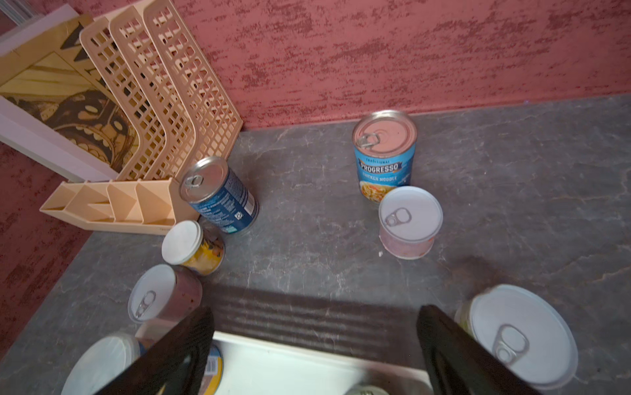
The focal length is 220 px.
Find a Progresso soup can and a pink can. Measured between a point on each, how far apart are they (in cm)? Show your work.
Progresso soup can: pixel (384, 133), depth ≈ 30.4 cm
Pink can: pixel (410, 211), depth ≈ 28.6 cm
Offset in the image plane ≈ 10.2 cm
Depth offset = 30.4 - 28.6 = 1.8 cm
Distance = √(offset in the image plane² + depth offset²) = √(10.2² + 1.8²) = 10.4 cm
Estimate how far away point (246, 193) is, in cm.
39.5
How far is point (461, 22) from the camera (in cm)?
35.1
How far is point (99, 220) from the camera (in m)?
0.492
